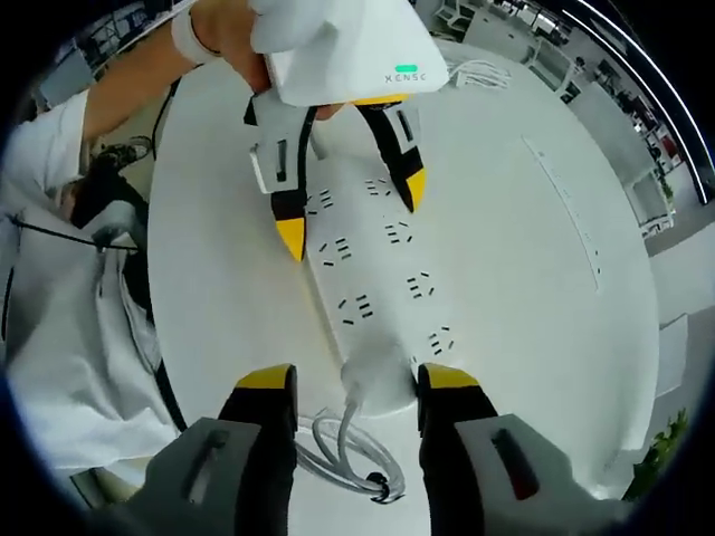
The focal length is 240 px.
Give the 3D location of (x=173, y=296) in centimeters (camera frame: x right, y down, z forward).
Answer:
(-17.8, 2.9, 17.7)

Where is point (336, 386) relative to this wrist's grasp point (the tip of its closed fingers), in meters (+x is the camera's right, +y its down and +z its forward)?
(-0.028, 0.042, 0.046)

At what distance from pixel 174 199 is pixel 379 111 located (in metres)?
0.237

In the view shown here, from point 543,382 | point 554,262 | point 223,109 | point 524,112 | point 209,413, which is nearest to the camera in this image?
point 209,413

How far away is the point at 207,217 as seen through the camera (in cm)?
20.2

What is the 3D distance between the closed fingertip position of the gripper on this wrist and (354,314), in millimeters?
45

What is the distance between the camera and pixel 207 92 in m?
0.263

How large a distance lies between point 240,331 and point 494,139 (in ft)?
1.332

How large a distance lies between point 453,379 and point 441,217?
0.175 meters

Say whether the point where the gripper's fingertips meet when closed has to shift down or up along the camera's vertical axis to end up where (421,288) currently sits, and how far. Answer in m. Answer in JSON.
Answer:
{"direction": "up", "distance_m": 0.038}

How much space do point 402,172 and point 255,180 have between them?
148mm

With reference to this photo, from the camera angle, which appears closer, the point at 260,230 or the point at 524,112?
the point at 260,230

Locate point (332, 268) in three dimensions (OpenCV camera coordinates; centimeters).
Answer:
(-1.9, 0.1, 17.5)

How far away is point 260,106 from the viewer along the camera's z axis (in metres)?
0.099

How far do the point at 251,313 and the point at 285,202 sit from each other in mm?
98

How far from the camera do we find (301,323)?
0.607 feet

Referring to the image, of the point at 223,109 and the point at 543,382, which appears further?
the point at 223,109

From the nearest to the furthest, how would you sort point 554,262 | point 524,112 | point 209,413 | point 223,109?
1. point 209,413
2. point 554,262
3. point 223,109
4. point 524,112

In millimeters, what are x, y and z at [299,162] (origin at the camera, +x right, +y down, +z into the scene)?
(-36, -65, 134)

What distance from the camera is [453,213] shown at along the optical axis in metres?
0.227

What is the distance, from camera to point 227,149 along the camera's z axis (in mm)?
227

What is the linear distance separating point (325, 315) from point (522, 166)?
13.41 inches

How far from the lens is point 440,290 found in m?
0.202

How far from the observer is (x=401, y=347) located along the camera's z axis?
0.157 meters

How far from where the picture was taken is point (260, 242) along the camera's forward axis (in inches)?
7.87

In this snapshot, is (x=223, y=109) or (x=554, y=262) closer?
(x=554, y=262)

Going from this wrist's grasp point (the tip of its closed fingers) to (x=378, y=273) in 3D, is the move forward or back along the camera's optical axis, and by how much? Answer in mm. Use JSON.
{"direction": "forward", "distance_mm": 44}
